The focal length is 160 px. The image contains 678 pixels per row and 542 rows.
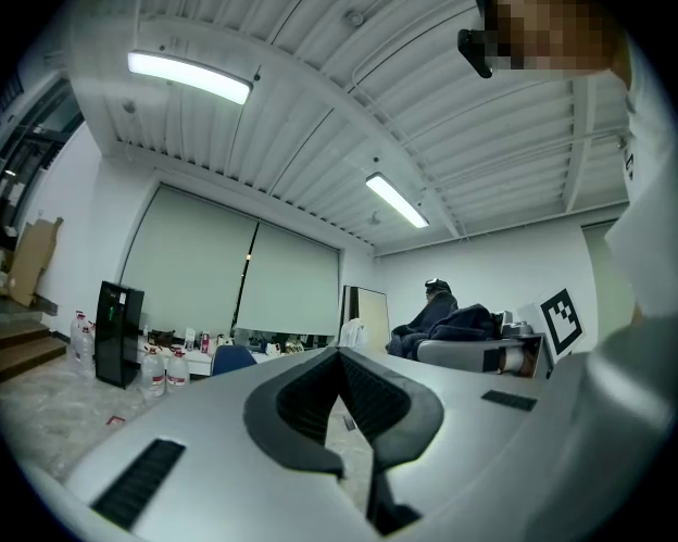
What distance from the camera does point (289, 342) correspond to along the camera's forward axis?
2696 millimetres

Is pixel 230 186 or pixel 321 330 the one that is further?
pixel 321 330

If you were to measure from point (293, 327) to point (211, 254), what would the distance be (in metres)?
1.820

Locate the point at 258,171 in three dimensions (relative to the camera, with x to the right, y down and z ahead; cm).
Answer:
(-113.9, -141.6, 195.9)

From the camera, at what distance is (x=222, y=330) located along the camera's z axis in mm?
2099

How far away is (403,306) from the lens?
3.291 metres

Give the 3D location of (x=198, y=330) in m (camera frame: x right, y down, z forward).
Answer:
(-2.069, 0.890, 1.893)

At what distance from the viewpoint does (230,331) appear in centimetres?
217.7

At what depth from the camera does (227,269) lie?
2262 millimetres

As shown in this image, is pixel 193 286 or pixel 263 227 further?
pixel 263 227

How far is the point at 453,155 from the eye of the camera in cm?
135.3

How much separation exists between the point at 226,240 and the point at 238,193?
0.766 m

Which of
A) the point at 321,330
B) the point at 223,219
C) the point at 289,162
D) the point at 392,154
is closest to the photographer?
the point at 392,154

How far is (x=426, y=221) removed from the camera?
2.051 meters

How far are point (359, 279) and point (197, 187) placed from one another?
346.8 centimetres

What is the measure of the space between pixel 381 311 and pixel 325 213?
2.313 meters

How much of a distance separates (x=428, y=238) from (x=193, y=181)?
164.28 inches

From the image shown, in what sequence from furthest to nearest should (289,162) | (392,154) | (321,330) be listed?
(321,330) > (289,162) > (392,154)

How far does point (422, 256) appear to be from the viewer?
3.216 m

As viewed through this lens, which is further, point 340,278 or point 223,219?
point 340,278

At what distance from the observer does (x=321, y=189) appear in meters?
2.274

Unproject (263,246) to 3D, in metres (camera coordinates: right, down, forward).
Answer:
(-1.296, -0.430, 2.646)

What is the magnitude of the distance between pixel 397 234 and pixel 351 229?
954 mm
